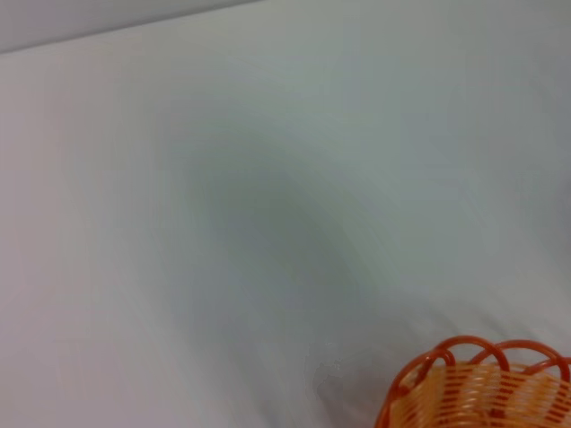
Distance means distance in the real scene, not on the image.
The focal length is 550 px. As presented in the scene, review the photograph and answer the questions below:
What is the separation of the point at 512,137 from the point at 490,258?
11.3 centimetres

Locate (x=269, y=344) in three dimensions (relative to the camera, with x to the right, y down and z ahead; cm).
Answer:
(-0.7, 6.1, 25.8)

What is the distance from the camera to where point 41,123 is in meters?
0.293

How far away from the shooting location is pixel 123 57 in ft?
1.092

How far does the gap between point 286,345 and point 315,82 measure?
18.6cm

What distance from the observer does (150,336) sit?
0.803 feet

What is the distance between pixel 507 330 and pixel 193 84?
0.229 m

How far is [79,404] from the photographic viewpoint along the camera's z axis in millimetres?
222

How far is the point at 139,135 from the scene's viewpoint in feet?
0.999

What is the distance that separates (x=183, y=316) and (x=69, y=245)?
0.209ft

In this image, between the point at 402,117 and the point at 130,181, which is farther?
the point at 402,117

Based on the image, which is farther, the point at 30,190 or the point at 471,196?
the point at 471,196

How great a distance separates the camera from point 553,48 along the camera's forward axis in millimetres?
477

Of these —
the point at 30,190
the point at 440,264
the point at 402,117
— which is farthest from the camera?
the point at 402,117

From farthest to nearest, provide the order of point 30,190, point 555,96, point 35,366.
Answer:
point 555,96 → point 30,190 → point 35,366

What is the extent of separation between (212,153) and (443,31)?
24.0 cm

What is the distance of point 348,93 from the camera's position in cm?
37.1

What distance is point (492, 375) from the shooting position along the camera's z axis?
9.85 inches

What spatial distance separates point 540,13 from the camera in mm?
503

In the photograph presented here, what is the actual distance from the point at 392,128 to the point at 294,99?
0.068m

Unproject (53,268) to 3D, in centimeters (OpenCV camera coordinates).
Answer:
(-10.6, 2.5, 25.1)

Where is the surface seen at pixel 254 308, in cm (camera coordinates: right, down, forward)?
(-1.5, 4.6, 26.6)

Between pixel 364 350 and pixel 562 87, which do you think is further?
pixel 562 87
